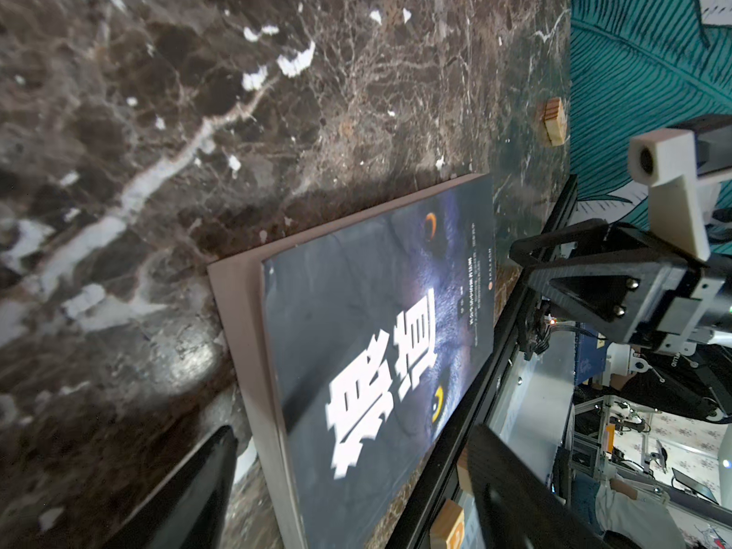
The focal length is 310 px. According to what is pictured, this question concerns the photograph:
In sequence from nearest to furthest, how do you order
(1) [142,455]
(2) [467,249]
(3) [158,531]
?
1. (3) [158,531]
2. (1) [142,455]
3. (2) [467,249]

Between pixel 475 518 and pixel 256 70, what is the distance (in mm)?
389

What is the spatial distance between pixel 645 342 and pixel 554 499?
0.24 meters

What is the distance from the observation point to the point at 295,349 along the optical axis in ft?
0.32

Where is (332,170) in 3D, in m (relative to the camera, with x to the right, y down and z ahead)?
(-0.015, -0.042, 0.132)

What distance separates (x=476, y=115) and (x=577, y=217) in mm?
556

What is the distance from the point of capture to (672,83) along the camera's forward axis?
49.3cm

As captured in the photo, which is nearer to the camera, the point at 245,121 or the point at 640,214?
the point at 245,121

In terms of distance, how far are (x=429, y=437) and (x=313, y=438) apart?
0.11m

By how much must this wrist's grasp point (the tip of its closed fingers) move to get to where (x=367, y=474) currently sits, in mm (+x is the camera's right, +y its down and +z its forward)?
(6, 39, 51)

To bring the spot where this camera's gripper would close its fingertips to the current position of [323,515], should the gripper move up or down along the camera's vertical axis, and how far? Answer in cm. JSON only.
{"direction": "down", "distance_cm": 4.1}

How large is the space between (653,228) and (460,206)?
18.0cm

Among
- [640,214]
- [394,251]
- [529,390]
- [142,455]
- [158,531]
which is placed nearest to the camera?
[158,531]

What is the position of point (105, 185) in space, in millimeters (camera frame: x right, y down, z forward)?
(-66, -21, 74)

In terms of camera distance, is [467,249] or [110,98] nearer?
[110,98]

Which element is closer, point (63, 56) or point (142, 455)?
point (63, 56)

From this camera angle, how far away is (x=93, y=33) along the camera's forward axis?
0.226 feet

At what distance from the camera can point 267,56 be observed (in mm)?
104

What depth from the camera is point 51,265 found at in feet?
0.22

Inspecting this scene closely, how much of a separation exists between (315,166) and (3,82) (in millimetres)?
86

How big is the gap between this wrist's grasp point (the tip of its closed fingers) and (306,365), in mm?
26

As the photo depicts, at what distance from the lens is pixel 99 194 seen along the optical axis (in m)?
0.07

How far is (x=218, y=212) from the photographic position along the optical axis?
9.7cm

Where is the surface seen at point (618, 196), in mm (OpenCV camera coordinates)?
(478, -139, 611)

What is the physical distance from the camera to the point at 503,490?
0.258 feet

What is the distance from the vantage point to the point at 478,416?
1.010ft

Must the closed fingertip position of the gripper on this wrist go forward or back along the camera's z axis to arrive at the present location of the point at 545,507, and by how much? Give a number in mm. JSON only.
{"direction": "back", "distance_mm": 29}
